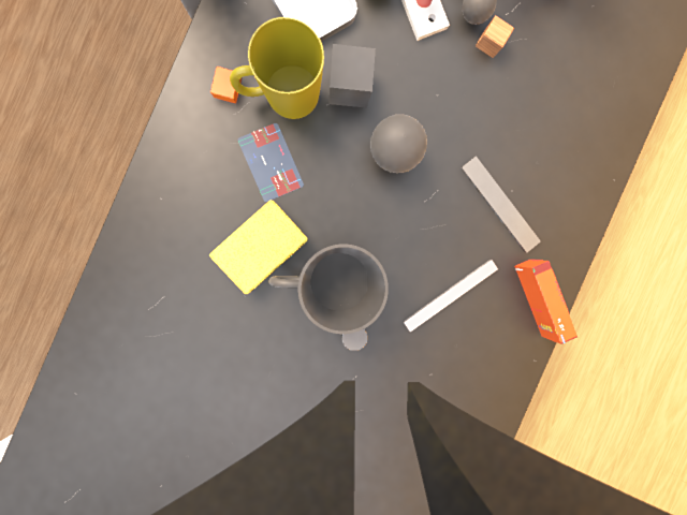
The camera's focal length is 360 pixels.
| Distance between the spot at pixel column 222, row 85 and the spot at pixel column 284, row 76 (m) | 0.076 |
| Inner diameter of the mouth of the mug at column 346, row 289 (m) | 0.089 |
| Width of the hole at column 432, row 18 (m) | 0.011 |
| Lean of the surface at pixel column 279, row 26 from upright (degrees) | 2 |
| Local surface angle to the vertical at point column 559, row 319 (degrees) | 89 |
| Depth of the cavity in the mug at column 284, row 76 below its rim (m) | 0.085 |
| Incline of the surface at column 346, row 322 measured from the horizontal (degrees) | 85 |
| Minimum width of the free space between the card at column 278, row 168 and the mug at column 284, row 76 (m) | 0.011 |
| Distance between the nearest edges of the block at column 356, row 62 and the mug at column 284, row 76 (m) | 0.009 |
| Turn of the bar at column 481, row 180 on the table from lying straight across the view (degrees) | 51 |
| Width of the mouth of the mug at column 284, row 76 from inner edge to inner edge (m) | 0.073 |
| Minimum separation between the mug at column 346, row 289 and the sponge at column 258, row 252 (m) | 0.009 |
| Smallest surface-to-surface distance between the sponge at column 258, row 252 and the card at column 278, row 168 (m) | 0.004 |
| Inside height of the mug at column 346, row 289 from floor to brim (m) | 0.077 |
